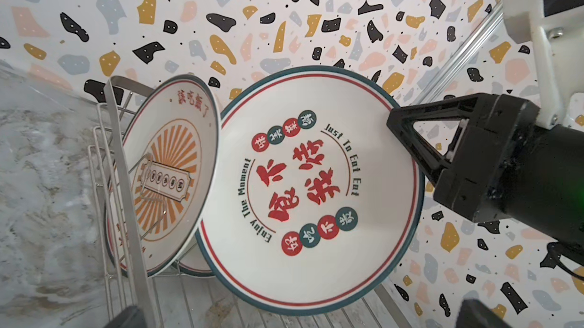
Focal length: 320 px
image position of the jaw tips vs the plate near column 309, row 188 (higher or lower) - Lower.
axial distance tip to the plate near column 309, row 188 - 17.6 centimetres.
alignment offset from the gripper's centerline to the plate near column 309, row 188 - Right: 1.1 centimetres, down: 7.4 centimetres.
